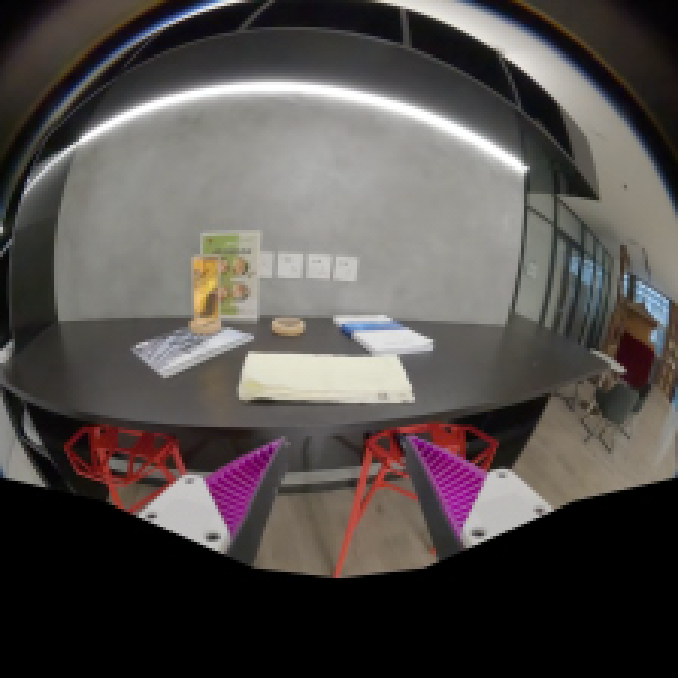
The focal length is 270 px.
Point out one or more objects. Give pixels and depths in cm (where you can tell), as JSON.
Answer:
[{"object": "lit strip", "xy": [304, 89]}, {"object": "counter", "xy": [92, 364]}, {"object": "grey wall", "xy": [394, 228], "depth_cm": 94.9}, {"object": "towel", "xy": [325, 376], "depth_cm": 54.9}]

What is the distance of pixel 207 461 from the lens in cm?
121.9

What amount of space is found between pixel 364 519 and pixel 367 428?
1.062m

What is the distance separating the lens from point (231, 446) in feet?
4.208

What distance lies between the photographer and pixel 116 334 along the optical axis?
650mm

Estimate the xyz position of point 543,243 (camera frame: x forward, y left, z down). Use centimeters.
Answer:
(326.3, -348.0, -161.6)

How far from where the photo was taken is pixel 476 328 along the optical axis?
110.6 centimetres

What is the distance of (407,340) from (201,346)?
1.952 feet

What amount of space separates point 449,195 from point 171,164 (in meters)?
1.133

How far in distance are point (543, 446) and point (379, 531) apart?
5.602 ft

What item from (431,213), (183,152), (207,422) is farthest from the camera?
(431,213)

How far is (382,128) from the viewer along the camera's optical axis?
0.793 meters

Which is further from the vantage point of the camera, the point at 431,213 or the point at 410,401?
the point at 431,213

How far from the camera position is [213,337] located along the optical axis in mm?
697

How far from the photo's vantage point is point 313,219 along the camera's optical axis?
2.847 ft

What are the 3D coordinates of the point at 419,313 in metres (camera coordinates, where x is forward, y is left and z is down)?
(1.101, -0.342, -0.108)

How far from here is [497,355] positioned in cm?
81.2

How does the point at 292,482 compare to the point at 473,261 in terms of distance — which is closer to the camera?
the point at 473,261
